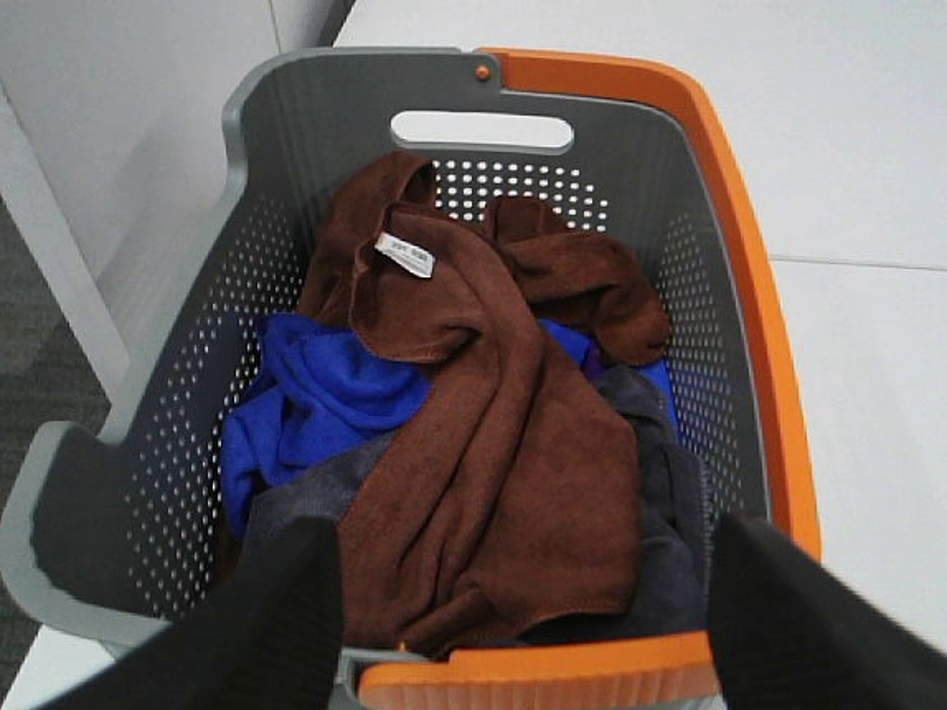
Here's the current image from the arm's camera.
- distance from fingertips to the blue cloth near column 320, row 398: 330 mm
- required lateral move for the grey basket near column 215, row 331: Left
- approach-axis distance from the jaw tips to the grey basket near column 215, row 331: 298 mm
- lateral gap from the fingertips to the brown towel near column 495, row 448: Left 10 mm
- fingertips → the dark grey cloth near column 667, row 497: 283 mm
